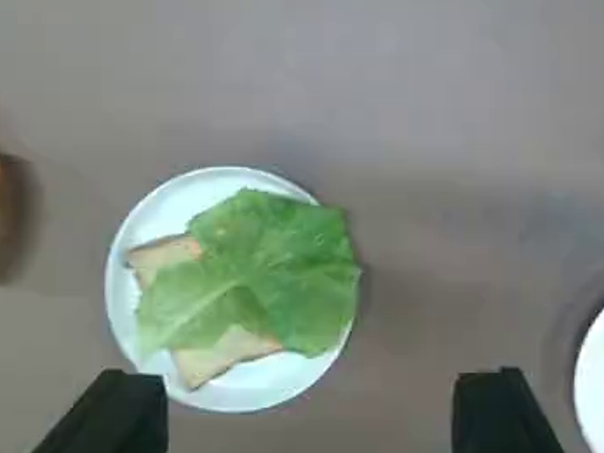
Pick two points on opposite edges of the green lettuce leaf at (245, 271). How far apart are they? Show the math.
Physical size ≈ 13.9 cm
Edge pixels: (164, 269), (358, 275)
Size in the image = √((358 − 164)² + (275 − 269)²) = 194 px
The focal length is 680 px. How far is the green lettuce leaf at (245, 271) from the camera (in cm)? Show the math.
Depth = focal length × physical size ÷ size in the image = 680 × 13.9 ÷ 194 = 48.7 cm
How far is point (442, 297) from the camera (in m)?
0.510
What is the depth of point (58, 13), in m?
0.497
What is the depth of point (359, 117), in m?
0.498
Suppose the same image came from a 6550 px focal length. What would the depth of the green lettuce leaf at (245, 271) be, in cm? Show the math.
Depth = focal length × physical size ÷ size in the image = 6550 × 13.9 ÷ 194 = 469.3 cm
